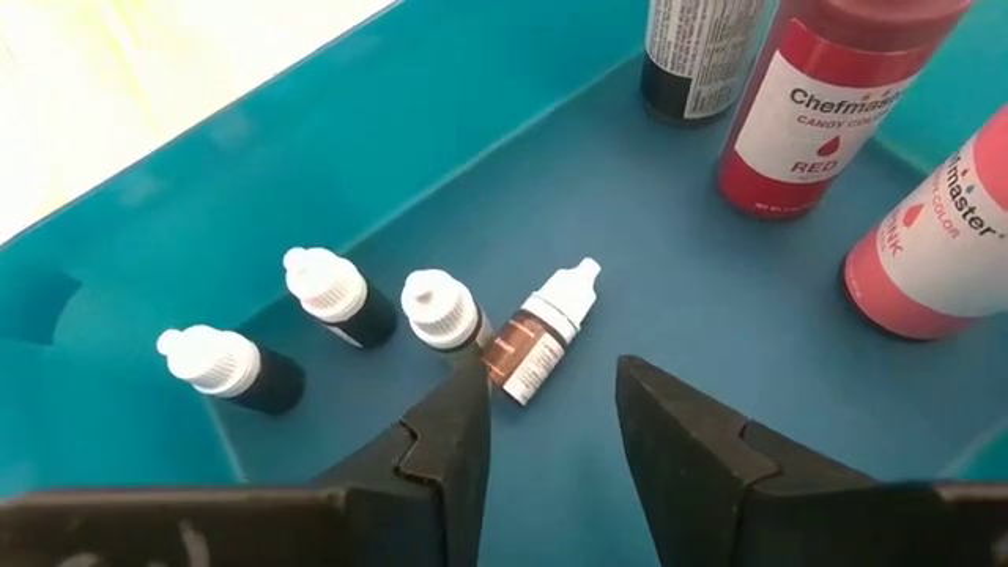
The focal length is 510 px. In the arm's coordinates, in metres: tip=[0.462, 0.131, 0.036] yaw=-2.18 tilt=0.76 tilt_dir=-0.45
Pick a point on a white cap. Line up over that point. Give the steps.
White cap: at (326, 284)
Spot straight below the gripper: (565, 409)
Error right in the image ≈ -0.059 m
Error up in the image ≈ 0.027 m
Image right, in the arm's axes = (cos(yaw), sin(yaw)) = (cos(-2.18), sin(-2.18)) = (-0.572, -0.820)
Image up, in the arm's axes = (-sin(yaw), cos(yaw)) = (0.820, -0.572)
Move = error right × image right + error up × image up = -0.059 × (-0.572, -0.820) + 0.027 × (0.820, -0.572) = (0.056, 0.033) m
Target = tip + move = (0.462, 0.131) + (0.056, 0.033) = (0.518, 0.164) m
Distance to move = √(0.056² + 0.033²) = 0.065 m
Lined up before the move (within 0.02 m)? 0.065 ≥ 0.02, so no
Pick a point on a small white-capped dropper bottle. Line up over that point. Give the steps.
Small white-capped dropper bottle: at (449, 323)
Spot straight below the gripper: (565, 409)
Error right in the image ≈ -0.027 m
Error up in the image ≈ 0.016 m
Image right, in the arm's axes = (cos(yaw), sin(yaw)) = (cos(-2.18), sin(-2.18)) = (-0.572, -0.820)
Image up, in the arm's axes = (-sin(yaw), cos(yaw)) = (0.820, -0.572)
Move = error right × image right + error up × image up = -0.027 × (-0.572, -0.820) + 0.016 × (0.820, -0.572) = (0.029, 0.013) m
Target = tip + move = (0.462, 0.131) + (0.029, 0.013) = (0.491, 0.144) m
Distance to move = √(0.029² + 0.013²) = 0.032 m
Lined up before the move (within 0.02 m)? 0.032 ≥ 0.02, so no
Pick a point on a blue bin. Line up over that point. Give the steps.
Blue bin: at (452, 148)
Spot straight below the gripper: (565, 409)
Error right in the image ≈ -0.036 m
Error up in the image ≈ 0.090 m
Image right, in the arm's axes = (cos(yaw), sin(yaw)) = (cos(-2.18), sin(-2.18)) = (-0.572, -0.820)
Image up, in the arm's axes = (-sin(yaw), cos(yaw)) = (0.820, -0.572)
Move = error right × image right + error up × image up = -0.036 × (-0.572, -0.820) + 0.090 × (0.820, -0.572) = (0.094, -0.022) m
Target = tip + move = (0.462, 0.131) + (0.094, -0.022) = (0.556, 0.109) m
Distance to move = √(0.094² + (-0.022)²) = 0.097 m
Lined up before the move (within 0.02 m)? 0.097 ≥ 0.02, so no
